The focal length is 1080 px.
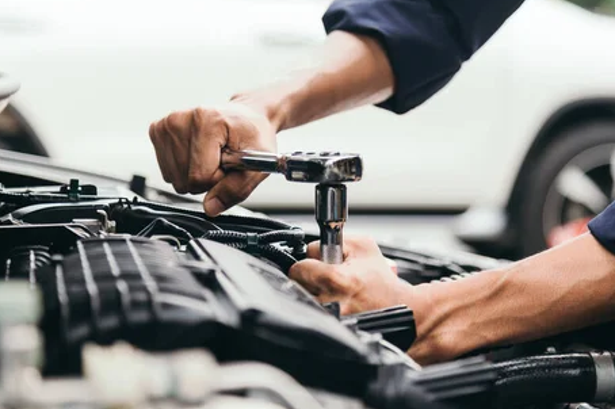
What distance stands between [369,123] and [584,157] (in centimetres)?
74

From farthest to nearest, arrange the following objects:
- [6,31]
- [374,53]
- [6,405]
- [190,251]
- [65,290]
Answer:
[6,31], [374,53], [190,251], [65,290], [6,405]

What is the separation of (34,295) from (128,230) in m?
0.48

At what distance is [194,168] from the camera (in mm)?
1270

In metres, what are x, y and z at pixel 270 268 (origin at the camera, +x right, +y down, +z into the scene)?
(-0.03, 0.06, 0.93)

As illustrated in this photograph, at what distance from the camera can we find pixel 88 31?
10.7ft

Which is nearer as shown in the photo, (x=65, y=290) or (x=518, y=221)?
(x=65, y=290)

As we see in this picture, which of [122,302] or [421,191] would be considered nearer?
[122,302]

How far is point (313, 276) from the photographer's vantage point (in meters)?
1.05

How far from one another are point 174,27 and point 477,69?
1015 mm

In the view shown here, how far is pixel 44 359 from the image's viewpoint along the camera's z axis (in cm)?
67

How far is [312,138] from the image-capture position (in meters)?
3.50

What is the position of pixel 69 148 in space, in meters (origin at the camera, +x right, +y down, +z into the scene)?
(-0.72, -0.17, 3.28)

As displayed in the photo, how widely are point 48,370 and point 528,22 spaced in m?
3.19

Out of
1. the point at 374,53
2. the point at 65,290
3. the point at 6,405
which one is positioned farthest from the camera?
the point at 374,53

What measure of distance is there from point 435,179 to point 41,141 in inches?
51.5

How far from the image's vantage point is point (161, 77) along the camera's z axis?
3329 mm

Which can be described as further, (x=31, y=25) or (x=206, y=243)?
(x=31, y=25)

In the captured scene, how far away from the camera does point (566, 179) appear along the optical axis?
3.63 m

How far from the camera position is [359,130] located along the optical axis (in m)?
3.57

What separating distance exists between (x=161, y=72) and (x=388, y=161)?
2.69 ft

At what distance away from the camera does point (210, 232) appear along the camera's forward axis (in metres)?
1.16

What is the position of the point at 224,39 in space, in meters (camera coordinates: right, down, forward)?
(-0.26, -0.52, 3.39)
